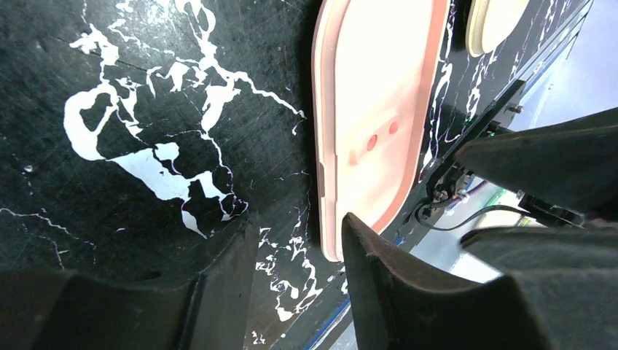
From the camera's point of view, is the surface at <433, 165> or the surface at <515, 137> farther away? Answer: surface at <433, 165>
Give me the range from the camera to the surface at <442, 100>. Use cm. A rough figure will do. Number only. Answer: 25
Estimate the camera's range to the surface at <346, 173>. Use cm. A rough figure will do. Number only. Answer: 17
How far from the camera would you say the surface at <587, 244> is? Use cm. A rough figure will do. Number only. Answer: 10
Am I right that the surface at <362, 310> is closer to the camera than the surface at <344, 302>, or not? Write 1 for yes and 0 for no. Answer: 1
